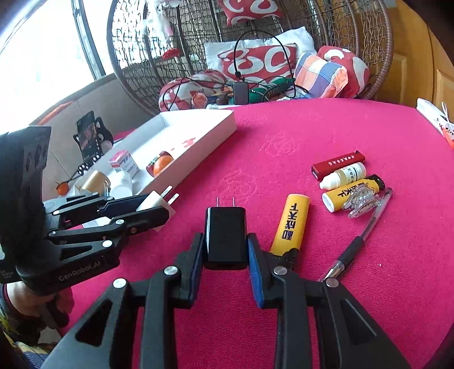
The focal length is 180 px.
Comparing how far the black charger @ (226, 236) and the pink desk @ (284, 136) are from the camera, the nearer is the black charger.
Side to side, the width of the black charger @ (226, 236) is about 2.7 centimeters.
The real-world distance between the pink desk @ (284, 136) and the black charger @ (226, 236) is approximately 21.1 centimeters.
